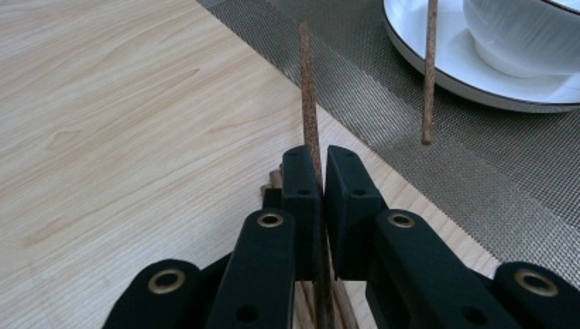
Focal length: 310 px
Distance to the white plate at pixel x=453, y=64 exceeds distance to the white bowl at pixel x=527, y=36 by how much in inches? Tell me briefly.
That's about 2.2 inches.
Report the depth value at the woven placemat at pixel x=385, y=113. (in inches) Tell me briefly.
8.5 inches, roughly.
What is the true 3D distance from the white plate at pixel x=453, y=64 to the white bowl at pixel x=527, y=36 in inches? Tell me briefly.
I get 2.3 inches.
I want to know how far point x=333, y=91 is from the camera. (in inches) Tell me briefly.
Depth: 8.9 inches.
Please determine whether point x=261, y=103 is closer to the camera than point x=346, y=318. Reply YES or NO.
NO
